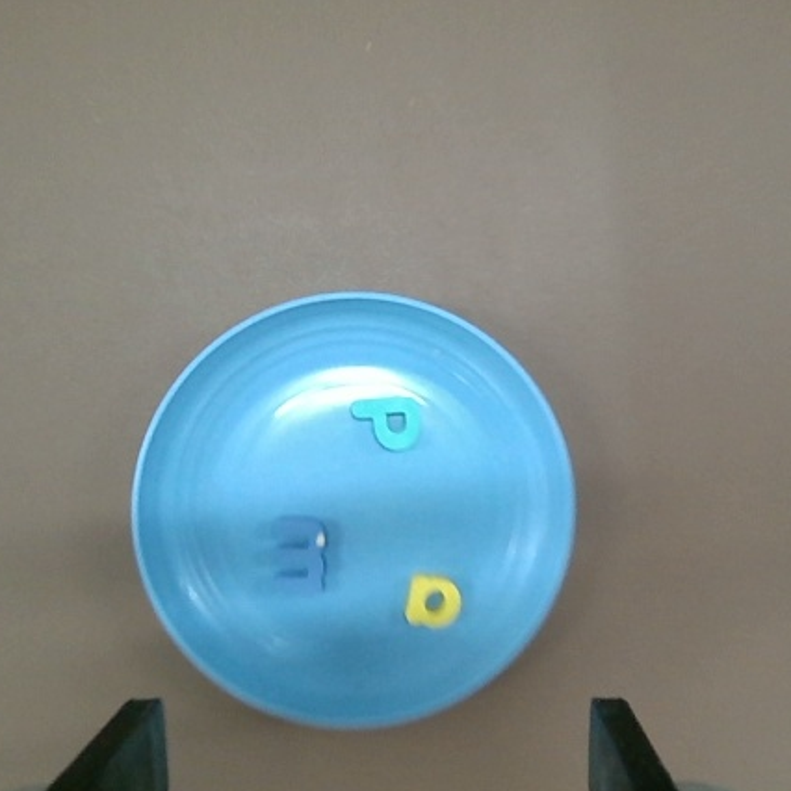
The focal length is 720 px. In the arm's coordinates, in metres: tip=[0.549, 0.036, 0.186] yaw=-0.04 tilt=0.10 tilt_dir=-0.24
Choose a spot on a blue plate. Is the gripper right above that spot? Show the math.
Blue plate: pixel (355, 504)
Where the gripper would land: (368, 533)
Error right in the image ≈ -0.006 m
Error up in the image ≈ 0.014 m
Image right, in the arm's axes = (cos(yaw), sin(yaw)) = (cos(-0.04), sin(-0.04)) = (0.999, -0.040)
Image up, in the arm's axes = (-sin(yaw), cos(yaw)) = (0.040, 0.999)
Move = error right · image right + error up · image up = -0.006 · (0.999, -0.040) + 0.014 · (0.040, 0.999) = (-0.005, 0.014) m
New position = tip + move = (0.549, 0.036) + (-0.005, 0.014) = (0.544, 0.050) m
Length of the move = √((-0.005)² + 0.014²) = 0.015 m
Lined up (within 0.02 m)? 0.015 < 0.02, so yes
